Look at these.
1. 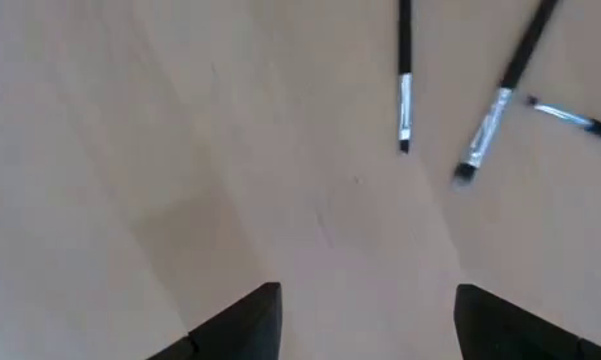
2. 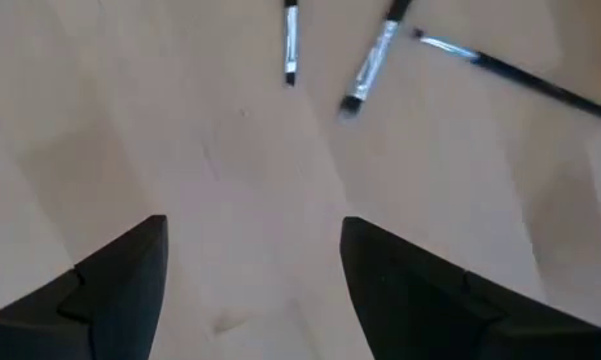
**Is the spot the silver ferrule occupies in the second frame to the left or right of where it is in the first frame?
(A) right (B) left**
(B)

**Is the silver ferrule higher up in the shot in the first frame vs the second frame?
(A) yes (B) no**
(B)

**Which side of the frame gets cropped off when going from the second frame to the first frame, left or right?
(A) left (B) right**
(B)

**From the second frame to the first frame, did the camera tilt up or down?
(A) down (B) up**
(B)

